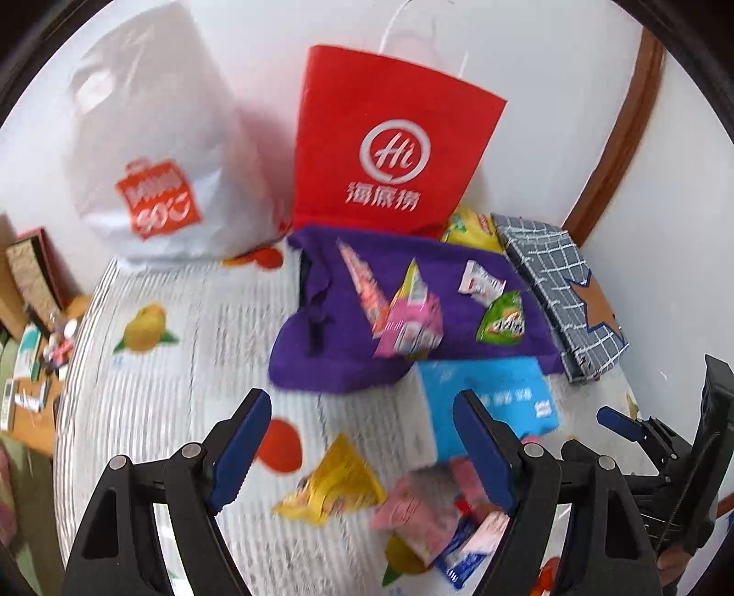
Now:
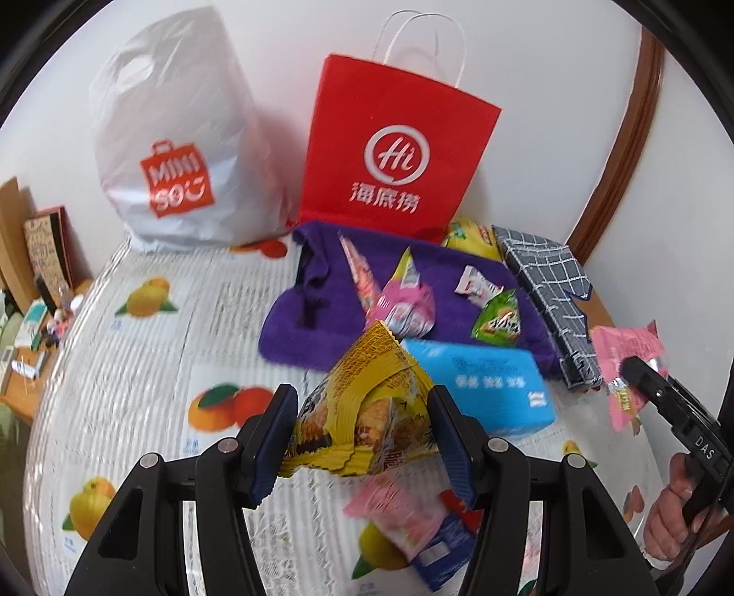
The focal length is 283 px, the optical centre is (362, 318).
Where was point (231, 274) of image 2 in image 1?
[228, 293]
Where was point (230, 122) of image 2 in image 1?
[211, 133]
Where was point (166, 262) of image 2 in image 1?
[158, 285]
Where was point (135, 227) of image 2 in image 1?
[119, 250]
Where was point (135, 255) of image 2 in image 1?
[124, 279]
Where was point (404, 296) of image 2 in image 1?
[413, 314]
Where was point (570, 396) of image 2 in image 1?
[571, 390]
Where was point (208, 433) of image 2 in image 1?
hidden
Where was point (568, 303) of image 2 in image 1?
[568, 291]
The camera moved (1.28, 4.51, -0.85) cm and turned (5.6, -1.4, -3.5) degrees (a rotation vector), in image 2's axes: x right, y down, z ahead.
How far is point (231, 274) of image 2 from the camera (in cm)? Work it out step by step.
Same point in image 1: (228, 293)
Lens distortion: too large to triangulate
Depth ≈ 31.7 cm
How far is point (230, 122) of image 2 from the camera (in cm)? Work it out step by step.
Same point in image 1: (211, 133)
Lens distortion: too large to triangulate
Depth ≈ 21.7 cm
